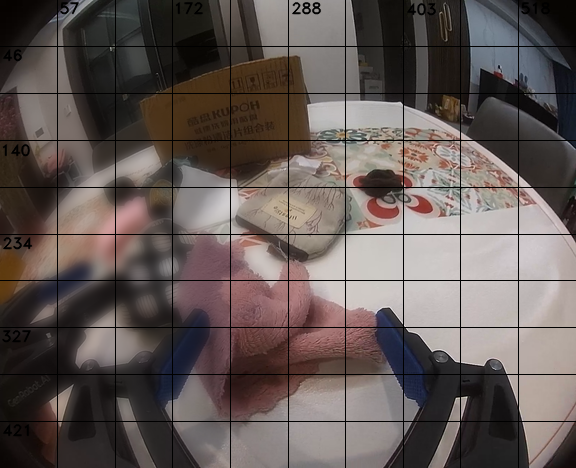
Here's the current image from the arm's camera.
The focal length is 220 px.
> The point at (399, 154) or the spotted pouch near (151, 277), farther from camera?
point at (399, 154)
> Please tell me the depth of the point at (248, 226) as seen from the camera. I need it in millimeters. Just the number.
207
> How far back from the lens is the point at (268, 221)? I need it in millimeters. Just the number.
200
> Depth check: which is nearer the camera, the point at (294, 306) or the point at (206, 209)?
point at (294, 306)
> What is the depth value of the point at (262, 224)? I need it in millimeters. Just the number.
199
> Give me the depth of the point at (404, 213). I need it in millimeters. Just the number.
200
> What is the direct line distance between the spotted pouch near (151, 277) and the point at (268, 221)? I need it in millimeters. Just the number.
112
